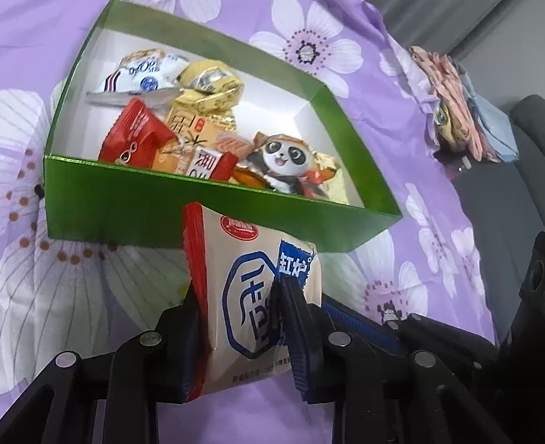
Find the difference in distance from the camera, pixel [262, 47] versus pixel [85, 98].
Around 0.278 m.

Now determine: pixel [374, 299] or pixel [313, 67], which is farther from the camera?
Pixel [313, 67].

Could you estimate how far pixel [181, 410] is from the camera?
Around 0.125 m.

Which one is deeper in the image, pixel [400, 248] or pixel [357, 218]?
Pixel [400, 248].

